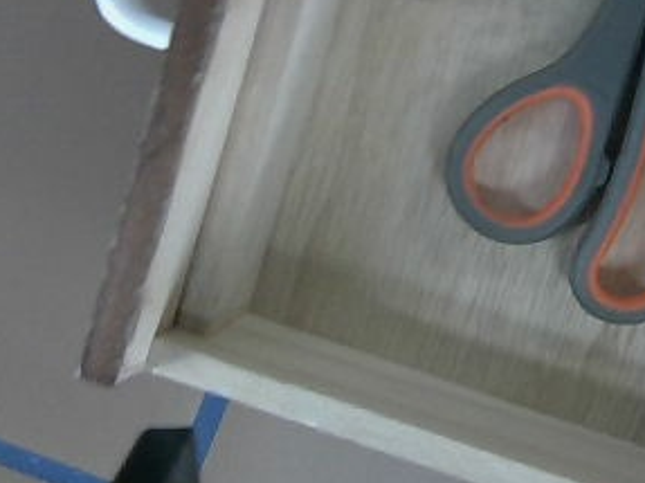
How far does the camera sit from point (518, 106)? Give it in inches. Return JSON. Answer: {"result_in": 11.0}
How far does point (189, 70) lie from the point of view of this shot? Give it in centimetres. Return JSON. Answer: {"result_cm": 23.1}
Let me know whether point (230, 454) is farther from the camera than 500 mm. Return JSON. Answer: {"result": false}
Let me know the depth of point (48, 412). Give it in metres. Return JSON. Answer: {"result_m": 0.420}
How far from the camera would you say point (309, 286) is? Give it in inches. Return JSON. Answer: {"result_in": 11.8}
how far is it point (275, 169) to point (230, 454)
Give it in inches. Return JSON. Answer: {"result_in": 6.5}
